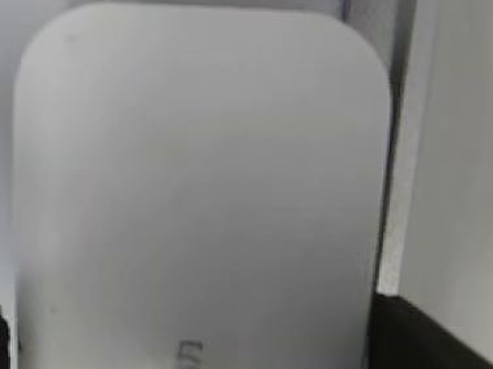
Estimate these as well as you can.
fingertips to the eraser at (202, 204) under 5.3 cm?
yes

